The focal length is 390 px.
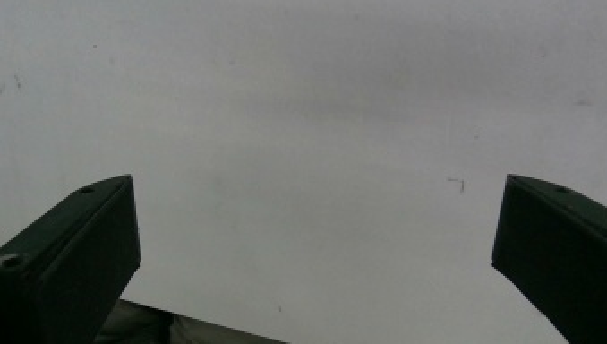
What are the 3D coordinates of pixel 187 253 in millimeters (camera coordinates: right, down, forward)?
(-63, 44, 207)

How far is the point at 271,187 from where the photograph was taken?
7.34 inches

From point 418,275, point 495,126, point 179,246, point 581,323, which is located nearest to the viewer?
point 581,323

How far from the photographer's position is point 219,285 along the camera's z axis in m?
0.207

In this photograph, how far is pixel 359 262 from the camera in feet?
0.610

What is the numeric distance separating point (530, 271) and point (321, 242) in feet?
0.357

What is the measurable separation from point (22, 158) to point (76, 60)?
7.3cm

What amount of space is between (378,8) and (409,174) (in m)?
0.070

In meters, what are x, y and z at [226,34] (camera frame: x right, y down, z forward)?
(-0.035, -0.062, 0.173)

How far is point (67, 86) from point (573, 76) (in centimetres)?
23.1

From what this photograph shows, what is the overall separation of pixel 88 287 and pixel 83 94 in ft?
0.531

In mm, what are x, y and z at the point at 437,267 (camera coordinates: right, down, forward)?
(60, 43, 178)

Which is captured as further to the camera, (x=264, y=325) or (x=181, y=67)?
(x=264, y=325)

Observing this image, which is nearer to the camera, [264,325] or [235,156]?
[235,156]

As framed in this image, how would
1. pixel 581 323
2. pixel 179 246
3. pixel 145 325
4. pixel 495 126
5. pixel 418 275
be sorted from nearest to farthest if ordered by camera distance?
pixel 581 323 < pixel 495 126 < pixel 418 275 < pixel 179 246 < pixel 145 325

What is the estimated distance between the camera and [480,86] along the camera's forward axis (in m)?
0.156

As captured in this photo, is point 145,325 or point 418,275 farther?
point 145,325

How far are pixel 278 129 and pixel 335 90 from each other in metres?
0.032

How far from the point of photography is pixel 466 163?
6.47 inches

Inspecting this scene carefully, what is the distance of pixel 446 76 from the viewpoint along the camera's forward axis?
0.158 metres

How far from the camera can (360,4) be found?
15.8 cm

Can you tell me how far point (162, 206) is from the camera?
0.667 ft

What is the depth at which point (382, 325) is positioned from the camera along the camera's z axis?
19.1 centimetres
